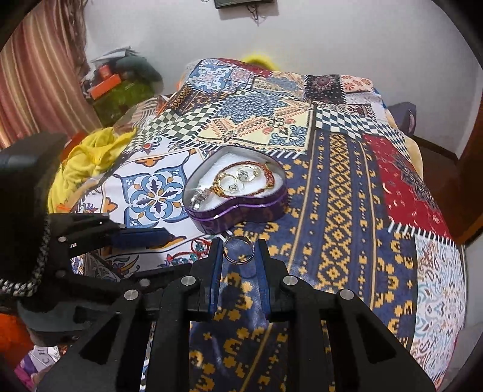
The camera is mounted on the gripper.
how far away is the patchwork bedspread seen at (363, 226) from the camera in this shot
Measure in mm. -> 140 mm
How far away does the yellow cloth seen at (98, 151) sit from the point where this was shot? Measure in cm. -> 50.6 cm
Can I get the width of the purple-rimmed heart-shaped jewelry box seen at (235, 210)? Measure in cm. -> 9.9 cm
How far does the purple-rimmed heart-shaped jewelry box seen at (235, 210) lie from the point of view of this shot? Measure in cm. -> 16.6 cm
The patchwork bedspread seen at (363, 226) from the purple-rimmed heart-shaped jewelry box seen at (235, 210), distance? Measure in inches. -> 4.7 in
